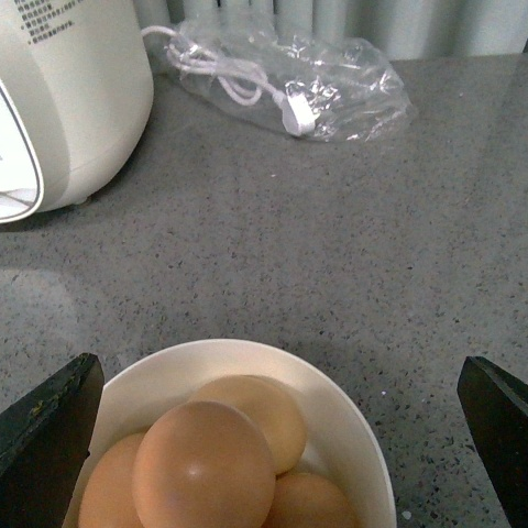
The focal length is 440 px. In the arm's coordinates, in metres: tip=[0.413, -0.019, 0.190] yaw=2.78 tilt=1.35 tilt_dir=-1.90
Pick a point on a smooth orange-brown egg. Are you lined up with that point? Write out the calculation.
Smooth orange-brown egg: pixel (107, 501)
Going straight down, the gripper lands at: (285, 487)
Gap right in the image ≈ -0.060 m
Gap up in the image ≈ -0.005 m
Image right, in the arm's axes = (cos(yaw), sin(yaw)) = (cos(2.78), sin(2.78)) = (-0.935, 0.354)
Image up, in the arm's axes = (-sin(yaw), cos(yaw)) = (-0.354, -0.935)
Move = gap right × image right + gap up × image up = -0.060 × (-0.935, 0.354) + (-0.005) × (-0.354, -0.935) = (0.058, -0.017) m
New position = tip + move = (0.413, -0.019) + (0.058, -0.017) = (0.471, -0.036) m
Length of the move = √(0.058² + (-0.017)²) = 0.060 m
Lined up (within 0.02 m)? 0.060 ≥ 0.02, so no
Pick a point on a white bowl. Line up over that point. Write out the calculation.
White bowl: pixel (343, 451)
Going straight down, the gripper lands at: (285, 487)
Gap right in the image ≈ 0.023 m
Gap up in the image ≈ 0.014 m
Image right, in the arm's axes = (cos(yaw), sin(yaw)) = (cos(2.78), sin(2.78)) = (-0.935, 0.354)
Image up, in the arm's axes = (-sin(yaw), cos(yaw)) = (-0.354, -0.935)
Move = gap right × image right + gap up × image up = 0.023 × (-0.935, 0.354) + 0.014 × (-0.354, -0.935) = (-0.026, -0.005) m
New position = tip + move = (0.413, -0.019) + (-0.026, -0.005) = (0.387, -0.024) m
Length of the move = √((-0.026)² + (-0.005)²) = 0.026 m
Lined up before moving (within 0.02 m)? 0.026 ≥ 0.02, so no
